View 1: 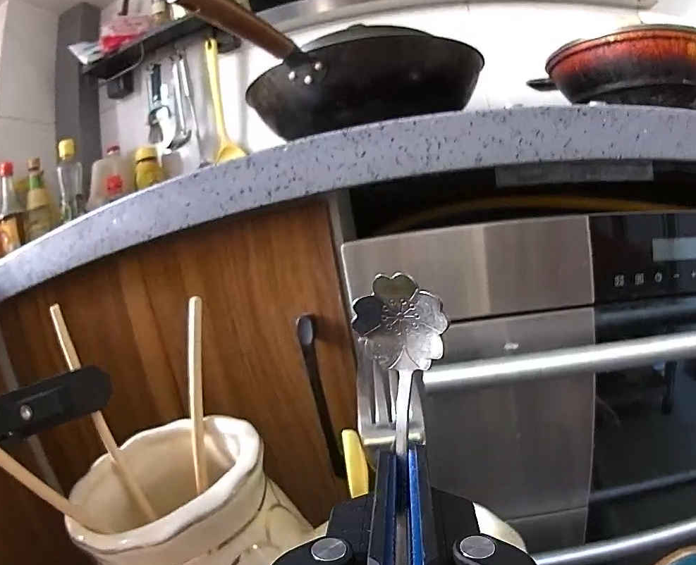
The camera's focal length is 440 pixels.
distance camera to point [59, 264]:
14.2 inches
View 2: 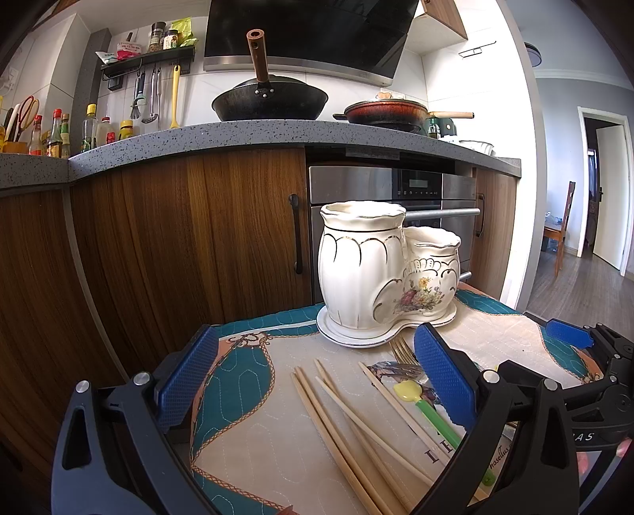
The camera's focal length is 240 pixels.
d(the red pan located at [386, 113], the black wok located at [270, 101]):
15.5 inches
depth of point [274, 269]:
18.1 inches
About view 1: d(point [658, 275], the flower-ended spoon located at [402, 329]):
11.4 inches
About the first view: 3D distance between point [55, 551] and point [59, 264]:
15.6 inches
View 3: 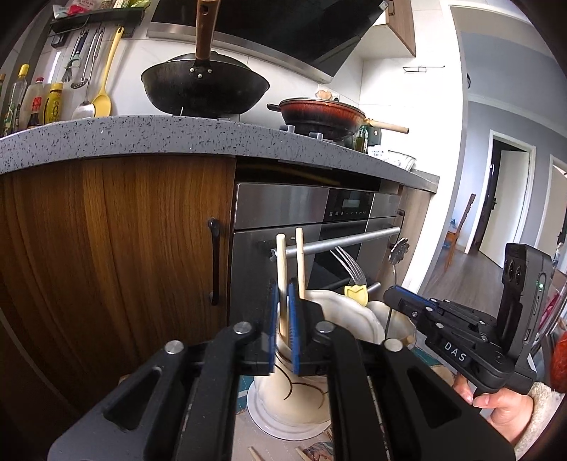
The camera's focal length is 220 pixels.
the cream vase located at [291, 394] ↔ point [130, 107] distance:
33.7 inches
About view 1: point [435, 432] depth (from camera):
13.9 inches
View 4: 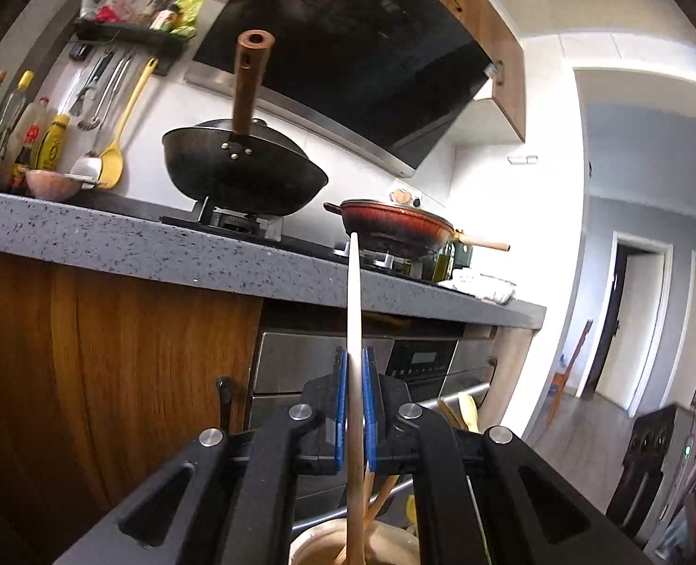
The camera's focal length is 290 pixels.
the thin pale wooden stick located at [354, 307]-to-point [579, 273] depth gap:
29.1 inches
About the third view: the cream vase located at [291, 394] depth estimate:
4.6 inches
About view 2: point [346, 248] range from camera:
8.4 inches
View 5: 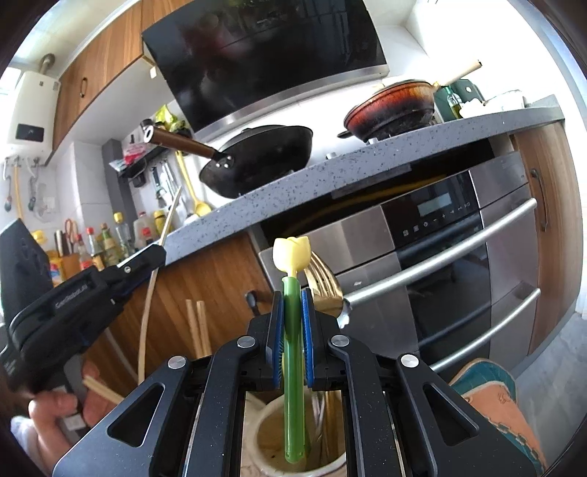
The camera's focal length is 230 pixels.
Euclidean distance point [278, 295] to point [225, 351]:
1.9 inches
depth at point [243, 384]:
2.6 inches
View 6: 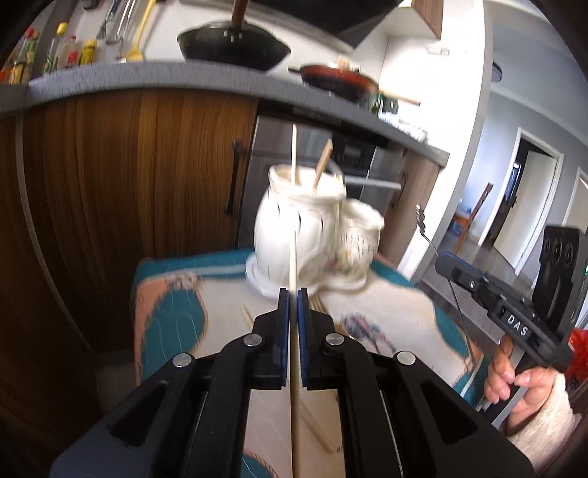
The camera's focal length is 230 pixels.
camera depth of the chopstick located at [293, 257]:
6.1 inches
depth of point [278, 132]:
16.5 inches
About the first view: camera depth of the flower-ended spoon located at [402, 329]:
5.4 inches
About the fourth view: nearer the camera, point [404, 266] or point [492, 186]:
Point [404, 266]
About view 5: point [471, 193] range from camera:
11.7 inches
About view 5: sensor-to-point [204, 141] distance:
33.2 inches
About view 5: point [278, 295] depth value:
4.5 inches
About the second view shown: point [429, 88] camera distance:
42.0 inches
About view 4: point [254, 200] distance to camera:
18.3 inches
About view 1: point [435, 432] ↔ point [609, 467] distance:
7.0 inches
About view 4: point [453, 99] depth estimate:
33.3 inches
